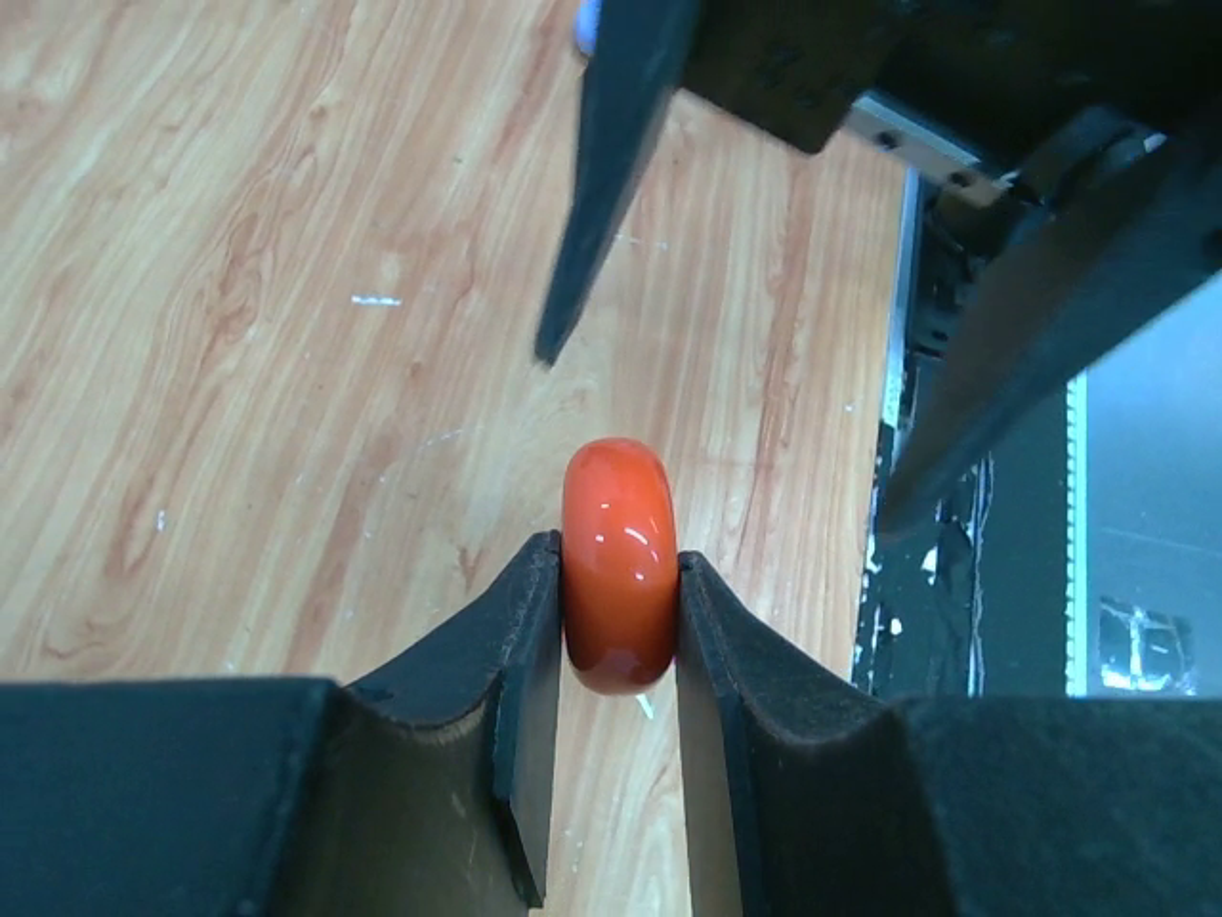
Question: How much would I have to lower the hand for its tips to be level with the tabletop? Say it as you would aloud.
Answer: twenty-three centimetres

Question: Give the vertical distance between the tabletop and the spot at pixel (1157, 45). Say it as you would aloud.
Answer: twenty-nine centimetres

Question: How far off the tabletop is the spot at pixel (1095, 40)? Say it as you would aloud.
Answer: twenty-nine centimetres

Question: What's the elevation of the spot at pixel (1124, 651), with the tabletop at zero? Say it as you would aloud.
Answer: zero centimetres

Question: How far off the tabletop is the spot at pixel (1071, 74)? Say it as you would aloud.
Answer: twenty-eight centimetres

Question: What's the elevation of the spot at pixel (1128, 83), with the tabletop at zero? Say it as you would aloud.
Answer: twenty-nine centimetres

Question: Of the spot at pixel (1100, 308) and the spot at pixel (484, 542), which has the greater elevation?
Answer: the spot at pixel (1100, 308)

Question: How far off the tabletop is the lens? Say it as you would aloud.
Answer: thirty-seven centimetres

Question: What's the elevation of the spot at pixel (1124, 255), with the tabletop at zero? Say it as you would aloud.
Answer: twenty-eight centimetres

